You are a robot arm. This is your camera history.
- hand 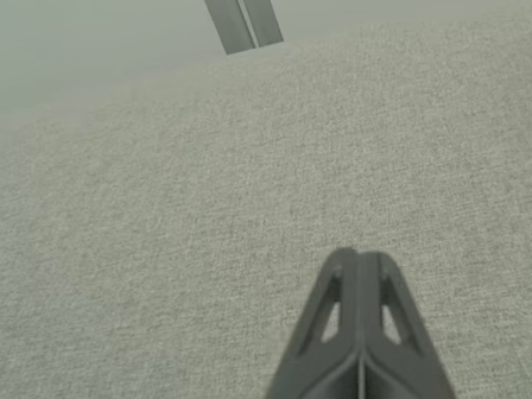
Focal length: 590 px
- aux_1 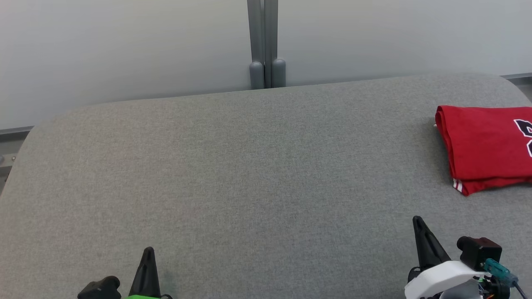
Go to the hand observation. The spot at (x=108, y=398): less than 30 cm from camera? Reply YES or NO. YES
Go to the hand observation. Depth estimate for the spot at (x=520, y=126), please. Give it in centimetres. About 24.9 cm.
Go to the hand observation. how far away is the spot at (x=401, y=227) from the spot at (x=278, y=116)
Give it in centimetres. Straight line: 12.3 cm.
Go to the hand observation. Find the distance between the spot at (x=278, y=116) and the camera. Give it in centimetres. The depth is 32.5 cm.
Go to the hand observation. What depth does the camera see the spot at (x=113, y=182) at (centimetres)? Somewhere near 32.5 cm.
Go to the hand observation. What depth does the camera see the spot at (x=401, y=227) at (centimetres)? 22.5 cm or so.
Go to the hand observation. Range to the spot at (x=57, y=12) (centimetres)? The depth is 76.1 cm.
